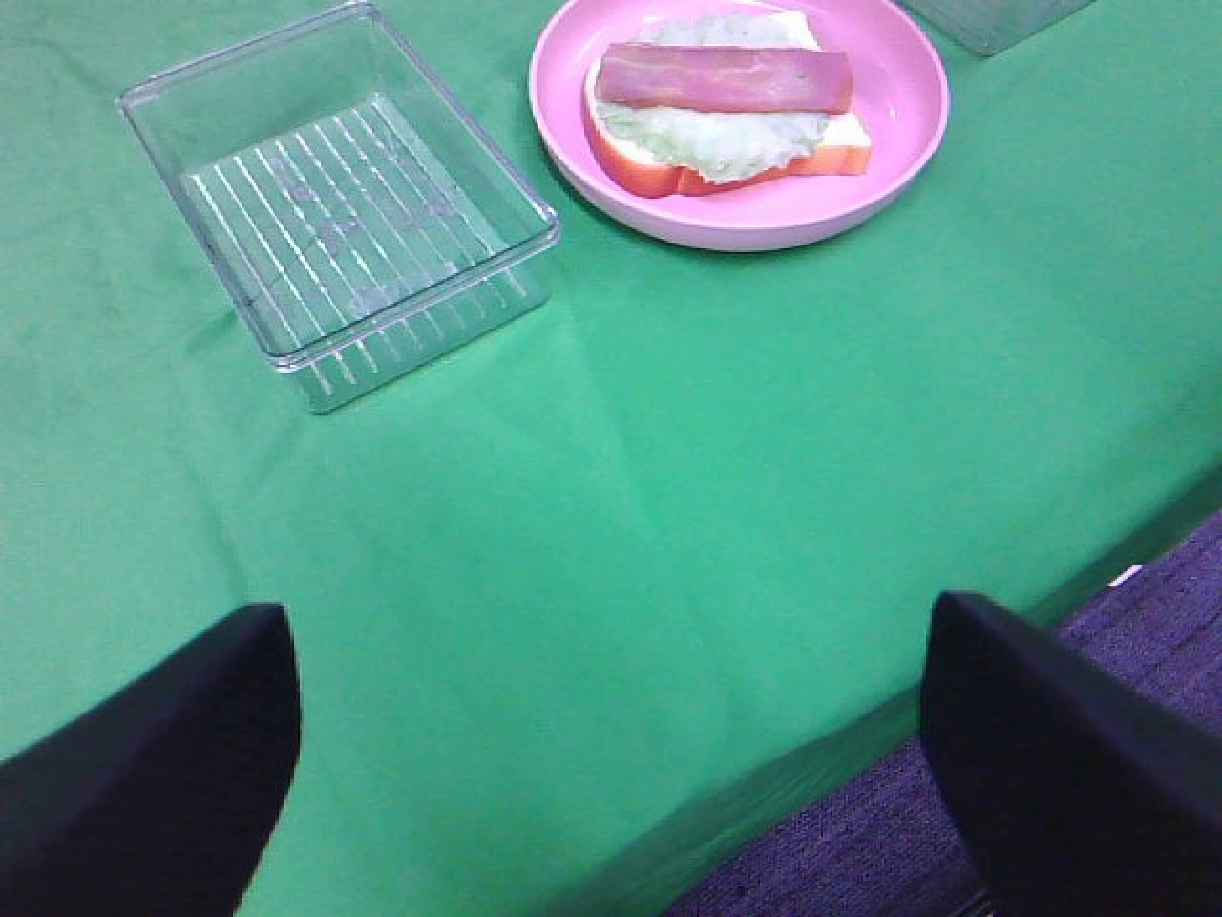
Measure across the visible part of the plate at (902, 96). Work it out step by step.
Real size ≈ 19.8 cm
Edge pixels: (539, 126), (944, 126)
Apparent size = 944 − 539 = 405 px
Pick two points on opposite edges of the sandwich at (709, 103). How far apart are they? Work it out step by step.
Real size ≈ 13.5 cm
Edge pixels: (584, 120), (853, 85)
Apparent size = √((853 − 584)² + (120 − 85)²) = 271 px
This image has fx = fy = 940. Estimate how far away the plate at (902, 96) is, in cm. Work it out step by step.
Depth = focal length × real size / apparent size = 940 × 19.8 / 405 = 46.0 cm
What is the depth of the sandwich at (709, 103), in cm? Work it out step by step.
Depth = focal length × real size / apparent size = 940 × 13.5 / 271 = 46.8 cm
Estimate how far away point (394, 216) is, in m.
0.469
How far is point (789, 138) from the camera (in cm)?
46.3
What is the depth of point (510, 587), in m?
0.368
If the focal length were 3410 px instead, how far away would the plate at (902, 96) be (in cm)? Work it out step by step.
Depth = focal length × real size / apparent size = 3410 × 19.8 / 405 = 166.7 cm
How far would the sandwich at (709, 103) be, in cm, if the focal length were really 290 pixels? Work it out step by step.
Depth = focal length × real size / apparent size = 290 × 13.5 / 271 = 14.4 cm
